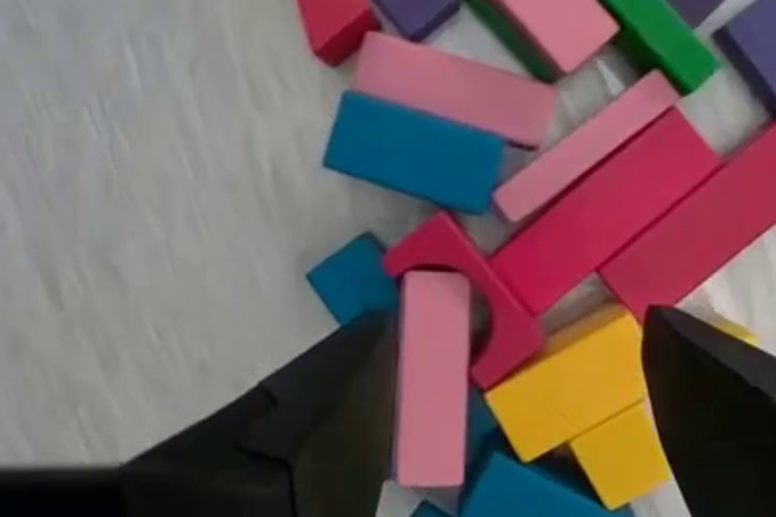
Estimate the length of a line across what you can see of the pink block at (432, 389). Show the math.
Real span ≈ 7.5 cm
Edge pixels: (428, 486), (437, 272)
Span in pixels = √((437 - 428)² + (486 - 272)²) = 214 px
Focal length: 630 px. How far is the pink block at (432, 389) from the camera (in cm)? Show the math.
Distance = focal length · real span / span in pixels = 630 · 7.5 / 214 = 22.1 cm
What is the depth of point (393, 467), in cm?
22.8
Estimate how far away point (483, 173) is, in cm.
22.3
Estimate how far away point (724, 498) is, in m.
0.079
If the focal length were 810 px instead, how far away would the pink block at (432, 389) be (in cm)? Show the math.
Distance = focal length · real span / span in pixels = 810 · 7.5 / 214 = 28.4 cm
